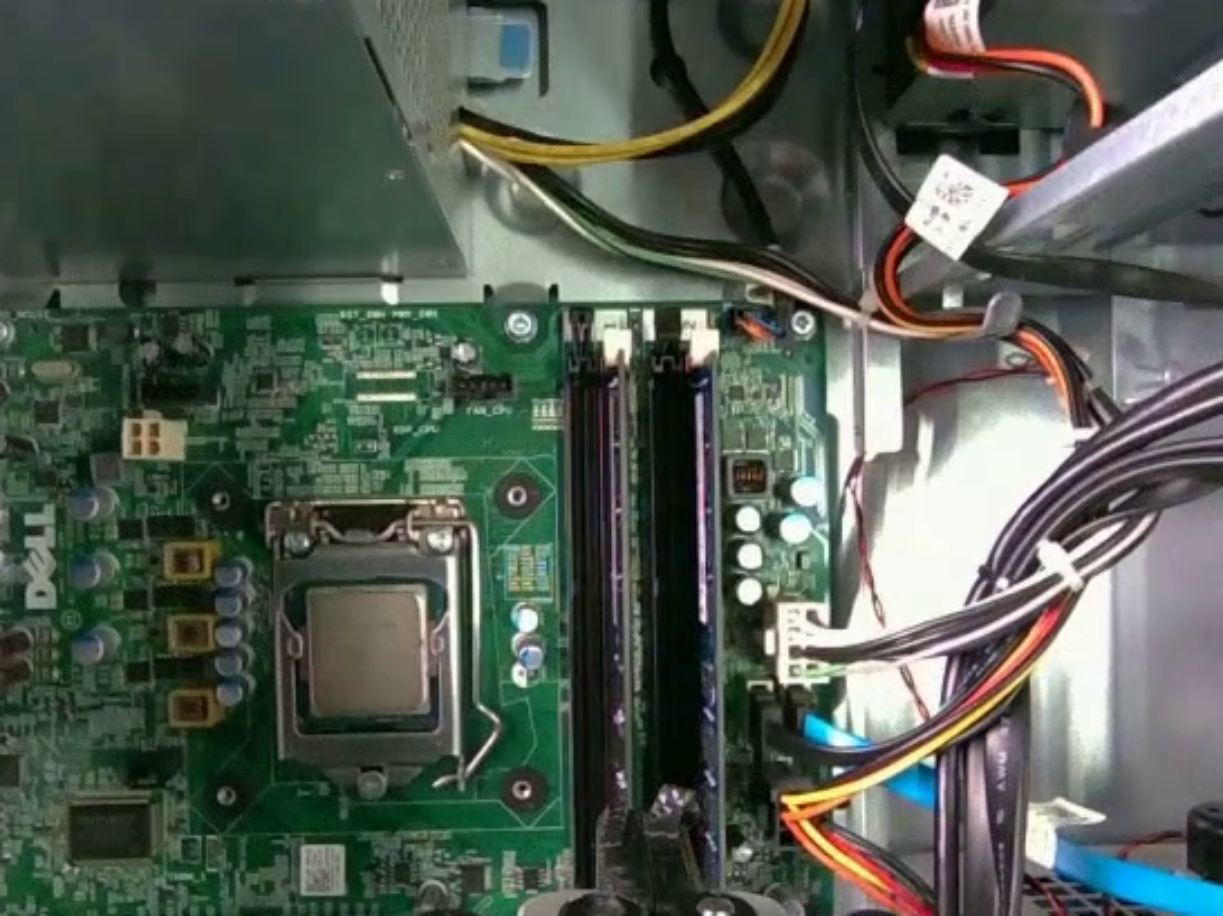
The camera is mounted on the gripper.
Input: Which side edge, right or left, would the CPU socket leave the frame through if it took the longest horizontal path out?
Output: right
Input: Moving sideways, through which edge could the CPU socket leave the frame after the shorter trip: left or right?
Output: left
